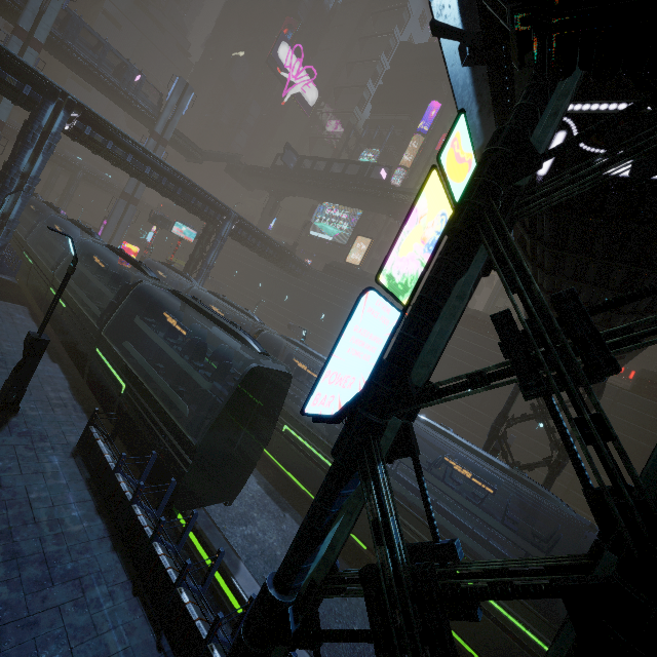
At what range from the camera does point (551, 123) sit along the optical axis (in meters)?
4.36

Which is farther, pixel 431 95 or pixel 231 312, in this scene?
pixel 431 95

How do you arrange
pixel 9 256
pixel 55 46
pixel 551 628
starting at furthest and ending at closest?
pixel 55 46, pixel 9 256, pixel 551 628

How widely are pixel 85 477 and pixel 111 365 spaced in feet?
15.4

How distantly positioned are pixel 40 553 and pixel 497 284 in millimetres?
43868

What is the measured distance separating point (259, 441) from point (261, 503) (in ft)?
15.0

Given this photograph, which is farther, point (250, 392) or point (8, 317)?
point (8, 317)

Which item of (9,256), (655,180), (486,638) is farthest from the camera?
(9,256)

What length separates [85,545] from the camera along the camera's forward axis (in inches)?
285

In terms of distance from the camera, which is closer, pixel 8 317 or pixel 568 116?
pixel 568 116

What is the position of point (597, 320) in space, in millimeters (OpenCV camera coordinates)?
(7293, -208, 8891)

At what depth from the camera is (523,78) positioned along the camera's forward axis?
5703 mm

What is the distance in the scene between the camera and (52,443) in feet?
31.5

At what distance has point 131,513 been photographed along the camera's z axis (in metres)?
7.82

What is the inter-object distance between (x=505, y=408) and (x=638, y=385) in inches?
615

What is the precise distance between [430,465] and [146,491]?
10058 mm

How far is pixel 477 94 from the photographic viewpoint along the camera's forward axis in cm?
850

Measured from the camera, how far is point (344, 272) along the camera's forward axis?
128ft

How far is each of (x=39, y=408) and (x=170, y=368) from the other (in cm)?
415

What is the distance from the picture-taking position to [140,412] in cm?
1067

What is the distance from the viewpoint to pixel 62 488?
834cm

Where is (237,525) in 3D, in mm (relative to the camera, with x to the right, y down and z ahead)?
(-3237, 7004, 11703)

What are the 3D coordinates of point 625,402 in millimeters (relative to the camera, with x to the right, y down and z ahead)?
(20582, 5154, 22750)
